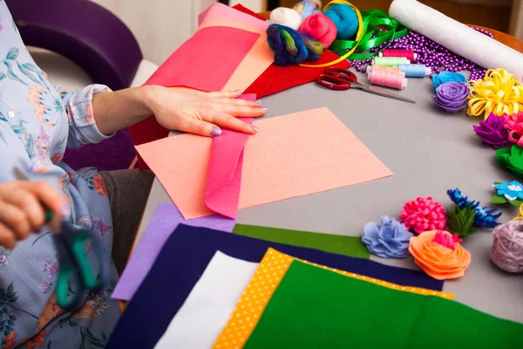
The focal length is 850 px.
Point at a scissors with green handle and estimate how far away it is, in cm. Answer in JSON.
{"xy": [77, 261], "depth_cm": 103.3}
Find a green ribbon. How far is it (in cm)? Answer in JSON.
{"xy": [371, 35], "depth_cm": 147.2}
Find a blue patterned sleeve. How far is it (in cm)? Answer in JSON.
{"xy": [83, 116], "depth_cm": 136.4}
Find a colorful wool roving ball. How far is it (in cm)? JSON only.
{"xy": [291, 45], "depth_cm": 136.6}
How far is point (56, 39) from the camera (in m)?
1.930
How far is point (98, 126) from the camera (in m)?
1.378
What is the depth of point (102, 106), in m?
1.372
